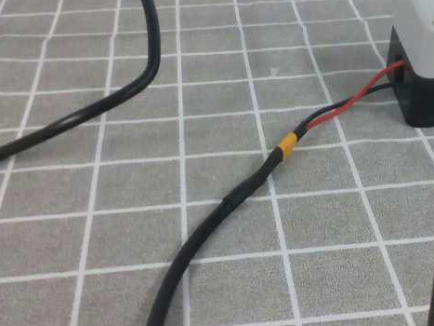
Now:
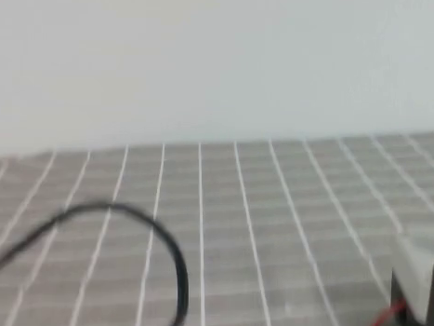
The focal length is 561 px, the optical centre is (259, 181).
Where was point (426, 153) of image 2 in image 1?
out of view
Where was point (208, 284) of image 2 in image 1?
[185, 45]
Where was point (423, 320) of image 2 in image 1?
[423, 75]
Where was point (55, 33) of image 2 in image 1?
out of view
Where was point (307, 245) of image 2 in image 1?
[296, 8]
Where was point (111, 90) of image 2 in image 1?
out of view
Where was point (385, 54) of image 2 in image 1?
out of view
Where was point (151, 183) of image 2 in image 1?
out of view
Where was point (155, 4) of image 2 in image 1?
out of view
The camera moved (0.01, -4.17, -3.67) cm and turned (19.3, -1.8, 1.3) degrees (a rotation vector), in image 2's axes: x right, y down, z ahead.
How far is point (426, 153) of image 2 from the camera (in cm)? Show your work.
In image 1: out of view, so can't triangulate
Depth by eye ≈ 73.8 cm
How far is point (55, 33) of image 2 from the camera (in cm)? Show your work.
In image 1: out of view, so can't triangulate
Depth by eye ≈ 71.6 cm
